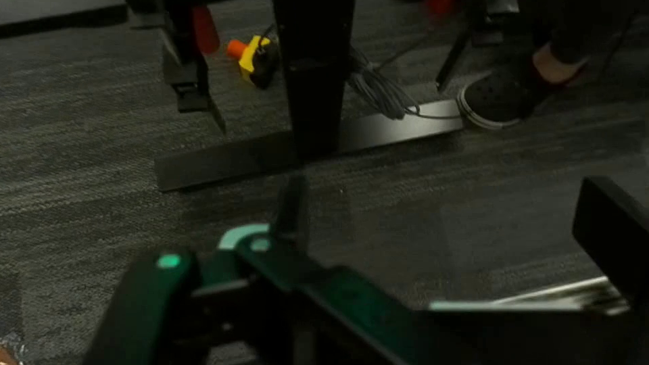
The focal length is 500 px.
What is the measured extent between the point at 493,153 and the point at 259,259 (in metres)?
0.986

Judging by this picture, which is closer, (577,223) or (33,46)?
(577,223)

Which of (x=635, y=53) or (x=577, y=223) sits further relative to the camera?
(x=635, y=53)

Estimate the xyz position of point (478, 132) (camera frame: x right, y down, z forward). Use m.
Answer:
(0.328, -0.106, 1.031)

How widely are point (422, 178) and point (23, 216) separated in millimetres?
796

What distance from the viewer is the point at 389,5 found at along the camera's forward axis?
111.4cm

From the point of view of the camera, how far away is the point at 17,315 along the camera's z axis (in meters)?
0.974

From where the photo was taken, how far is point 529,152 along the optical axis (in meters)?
1.018

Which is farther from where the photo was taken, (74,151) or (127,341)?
(74,151)

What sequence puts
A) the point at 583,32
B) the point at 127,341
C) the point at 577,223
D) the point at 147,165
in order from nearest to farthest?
the point at 127,341 < the point at 577,223 < the point at 583,32 < the point at 147,165

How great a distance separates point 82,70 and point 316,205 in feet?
1.913

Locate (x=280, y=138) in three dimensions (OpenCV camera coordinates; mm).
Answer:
(-86, -89, 998)

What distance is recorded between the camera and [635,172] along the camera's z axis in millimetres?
1000

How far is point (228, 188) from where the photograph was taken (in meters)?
1.018

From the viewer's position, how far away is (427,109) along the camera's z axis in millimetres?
1005

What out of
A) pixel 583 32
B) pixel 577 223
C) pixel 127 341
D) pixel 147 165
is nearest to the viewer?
pixel 127 341

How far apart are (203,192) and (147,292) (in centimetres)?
94.3

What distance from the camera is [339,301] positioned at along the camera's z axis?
8.8cm

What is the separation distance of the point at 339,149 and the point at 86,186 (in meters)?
0.514

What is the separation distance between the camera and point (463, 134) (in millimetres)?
1031

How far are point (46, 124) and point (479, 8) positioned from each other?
3.254ft

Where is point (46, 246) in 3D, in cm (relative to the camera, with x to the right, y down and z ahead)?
(-53.8, 12.4, 100.4)

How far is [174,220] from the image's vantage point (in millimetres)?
1007
